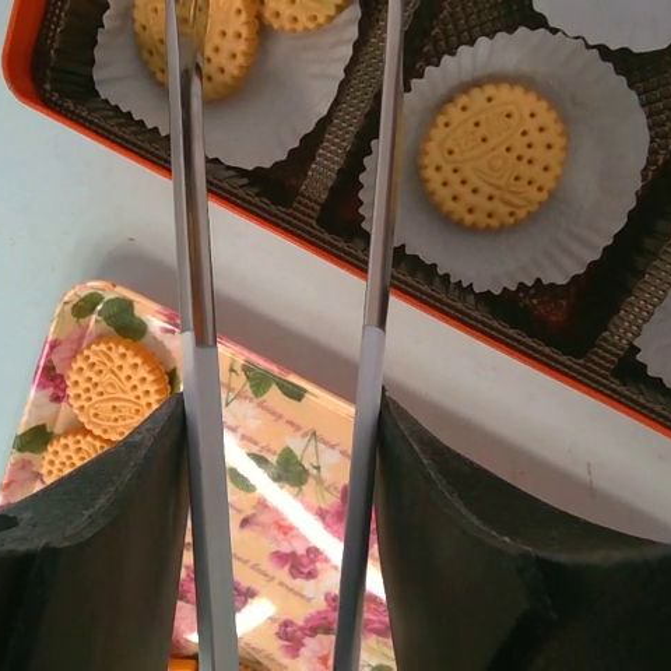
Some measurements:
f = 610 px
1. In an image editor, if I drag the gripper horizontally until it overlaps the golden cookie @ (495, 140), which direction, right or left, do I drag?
Right
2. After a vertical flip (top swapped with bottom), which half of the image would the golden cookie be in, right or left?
Right
